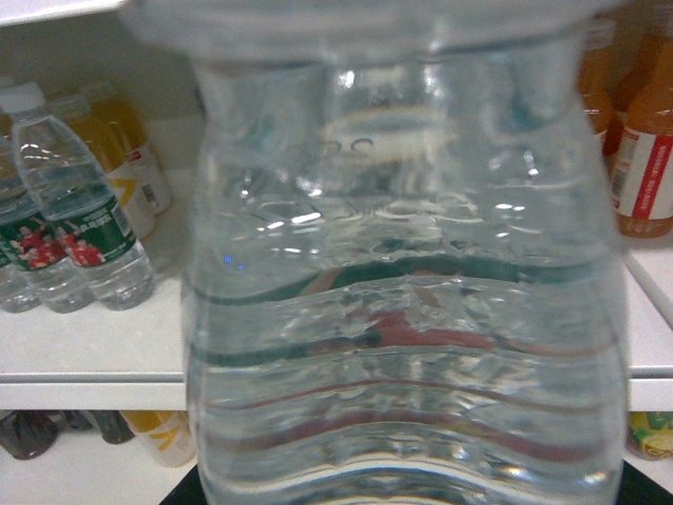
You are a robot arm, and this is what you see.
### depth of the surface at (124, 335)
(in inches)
16.3 in

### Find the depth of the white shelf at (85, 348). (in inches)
15.9 in

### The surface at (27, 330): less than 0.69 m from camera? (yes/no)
yes

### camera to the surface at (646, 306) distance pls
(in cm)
35.3 cm

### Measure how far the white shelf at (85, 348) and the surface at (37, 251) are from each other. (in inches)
4.1 in

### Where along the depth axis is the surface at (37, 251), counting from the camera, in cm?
40.4 cm

